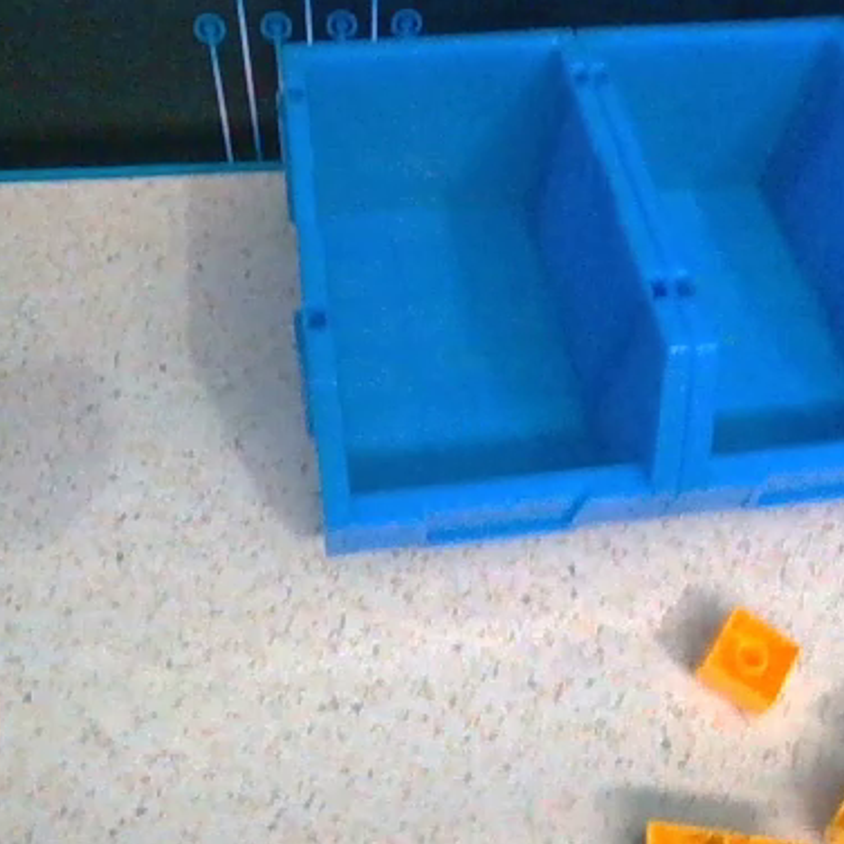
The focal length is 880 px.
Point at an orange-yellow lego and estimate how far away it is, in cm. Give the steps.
Pixel: (750, 658)
Endpoints: (728, 697), (771, 628)
Size in pixels = √((771 − 728)² + (697 − 628)²) = 81 px
Real size ≈ 3.5 cm
Distance = focal length × real size ÷ size in pixels = 880 × 3.5 ÷ 81 = 38.0 cm
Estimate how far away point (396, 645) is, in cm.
38.9
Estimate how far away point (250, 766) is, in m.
0.359
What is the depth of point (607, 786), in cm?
36.0
